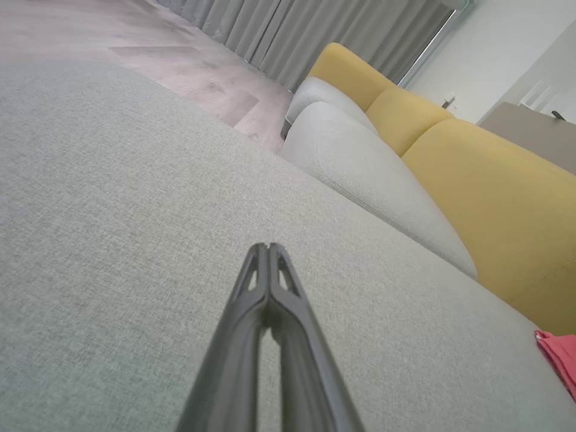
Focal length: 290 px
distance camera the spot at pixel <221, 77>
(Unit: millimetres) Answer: 2172
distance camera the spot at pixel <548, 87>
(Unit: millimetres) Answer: 1606
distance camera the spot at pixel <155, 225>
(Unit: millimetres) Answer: 197
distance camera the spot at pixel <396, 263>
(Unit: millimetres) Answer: 365
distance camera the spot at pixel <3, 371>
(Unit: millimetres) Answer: 105
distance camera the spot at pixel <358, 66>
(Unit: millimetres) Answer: 2639
